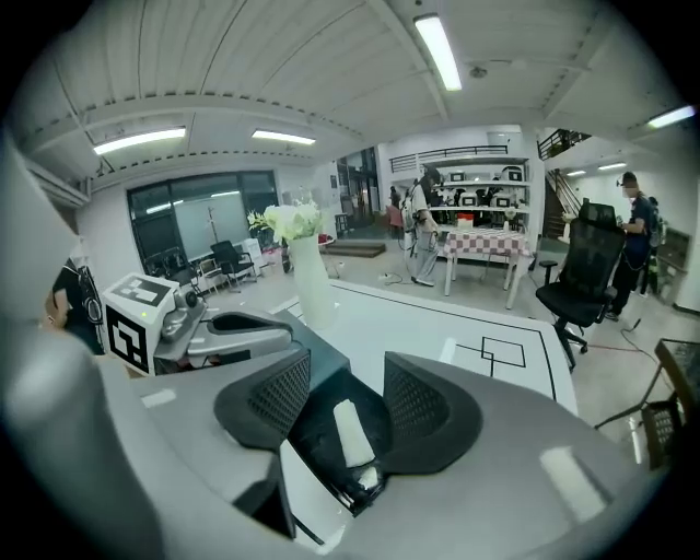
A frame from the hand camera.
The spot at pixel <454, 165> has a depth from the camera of 2.43 m.
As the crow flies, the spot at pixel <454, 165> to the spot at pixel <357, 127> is 2.10 m.
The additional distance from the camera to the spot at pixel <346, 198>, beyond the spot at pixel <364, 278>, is 2.43 m.
